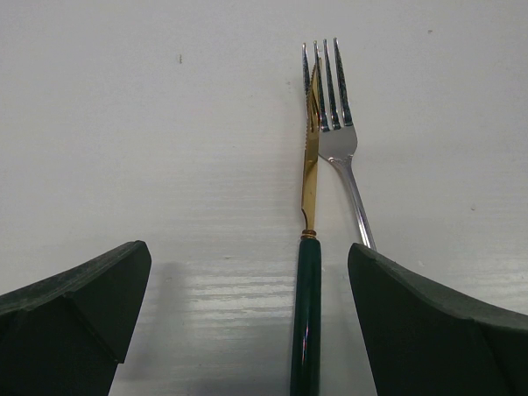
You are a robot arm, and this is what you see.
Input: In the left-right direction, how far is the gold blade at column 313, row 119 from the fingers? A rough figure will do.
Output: right by 4 centimeters
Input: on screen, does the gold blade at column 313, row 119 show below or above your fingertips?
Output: above
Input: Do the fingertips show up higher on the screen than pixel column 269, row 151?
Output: no
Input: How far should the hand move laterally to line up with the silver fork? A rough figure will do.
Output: right by 5 centimeters
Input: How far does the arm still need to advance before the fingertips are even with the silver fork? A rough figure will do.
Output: 7 centimeters
